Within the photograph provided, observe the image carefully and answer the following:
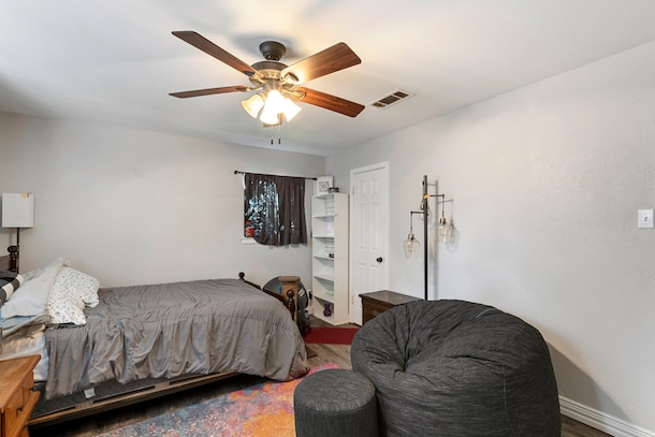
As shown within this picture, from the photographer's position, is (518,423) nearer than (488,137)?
Yes

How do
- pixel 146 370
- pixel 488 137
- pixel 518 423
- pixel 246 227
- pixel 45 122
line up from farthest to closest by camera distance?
pixel 246 227
pixel 45 122
pixel 488 137
pixel 146 370
pixel 518 423

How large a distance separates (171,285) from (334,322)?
208cm

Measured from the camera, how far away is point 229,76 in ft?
7.53

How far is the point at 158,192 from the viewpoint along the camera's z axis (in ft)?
12.3

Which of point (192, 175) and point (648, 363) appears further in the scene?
point (192, 175)

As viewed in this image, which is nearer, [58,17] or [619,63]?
[58,17]

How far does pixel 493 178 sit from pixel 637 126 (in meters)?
0.94

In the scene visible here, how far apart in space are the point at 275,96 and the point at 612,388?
110 inches

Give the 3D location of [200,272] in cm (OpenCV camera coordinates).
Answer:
(-158, 67, 400)

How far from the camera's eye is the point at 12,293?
211 centimetres

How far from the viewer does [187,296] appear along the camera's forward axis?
2.90m

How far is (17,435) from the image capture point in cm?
149

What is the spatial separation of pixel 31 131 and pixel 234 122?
1967 millimetres

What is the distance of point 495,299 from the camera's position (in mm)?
2684

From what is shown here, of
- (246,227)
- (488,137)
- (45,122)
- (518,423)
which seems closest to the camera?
(518,423)

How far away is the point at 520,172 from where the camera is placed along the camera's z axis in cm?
253

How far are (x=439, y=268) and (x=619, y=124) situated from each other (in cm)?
176

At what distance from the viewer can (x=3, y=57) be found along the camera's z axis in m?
2.08

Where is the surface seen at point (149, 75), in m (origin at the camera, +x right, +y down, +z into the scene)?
(-1.29, -1.03, 2.32)

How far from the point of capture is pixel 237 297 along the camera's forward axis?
9.22 ft

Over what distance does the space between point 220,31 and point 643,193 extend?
267cm

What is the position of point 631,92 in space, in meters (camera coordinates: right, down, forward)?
(1.89, -0.78, 1.97)
